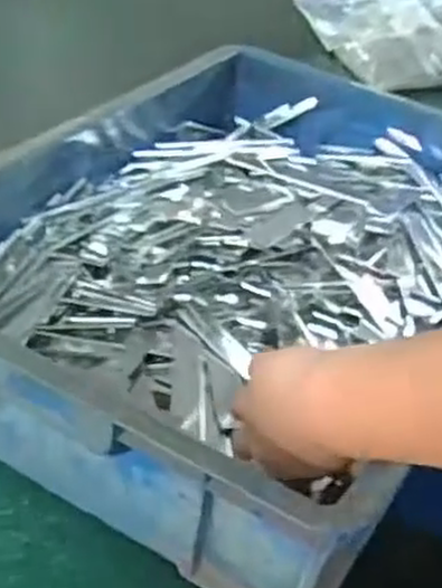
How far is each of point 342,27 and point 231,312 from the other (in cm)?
86.4

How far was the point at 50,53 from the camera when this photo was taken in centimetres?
213.0

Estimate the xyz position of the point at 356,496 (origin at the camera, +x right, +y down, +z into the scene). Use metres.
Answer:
(0.075, 0.113, 0.458)

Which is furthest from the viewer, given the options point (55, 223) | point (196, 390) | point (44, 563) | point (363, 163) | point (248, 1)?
point (248, 1)

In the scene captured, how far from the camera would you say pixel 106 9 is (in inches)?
90.19

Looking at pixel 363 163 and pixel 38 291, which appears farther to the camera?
pixel 363 163

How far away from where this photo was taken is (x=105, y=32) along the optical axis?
227.8 cm

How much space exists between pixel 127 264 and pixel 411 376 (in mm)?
343

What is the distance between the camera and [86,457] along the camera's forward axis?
55.2 centimetres

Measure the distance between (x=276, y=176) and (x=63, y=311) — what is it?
268mm

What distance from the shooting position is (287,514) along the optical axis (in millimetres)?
451

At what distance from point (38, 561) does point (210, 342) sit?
0.852ft

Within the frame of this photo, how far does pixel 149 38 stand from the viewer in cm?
226.2

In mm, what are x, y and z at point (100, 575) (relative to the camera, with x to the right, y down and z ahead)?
(-78, 182, 524)

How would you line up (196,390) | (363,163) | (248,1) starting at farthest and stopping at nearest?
(248,1)
(363,163)
(196,390)

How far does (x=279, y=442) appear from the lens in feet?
1.76

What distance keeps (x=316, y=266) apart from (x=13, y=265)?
0.27 m

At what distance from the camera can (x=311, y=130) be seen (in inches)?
37.87

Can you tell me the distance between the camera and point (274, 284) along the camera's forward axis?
2.517 ft

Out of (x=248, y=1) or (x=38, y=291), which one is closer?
(x=38, y=291)

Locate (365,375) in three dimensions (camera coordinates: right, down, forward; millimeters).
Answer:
(82, 47, 478)

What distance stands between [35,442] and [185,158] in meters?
0.37

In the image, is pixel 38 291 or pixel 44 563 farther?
pixel 38 291
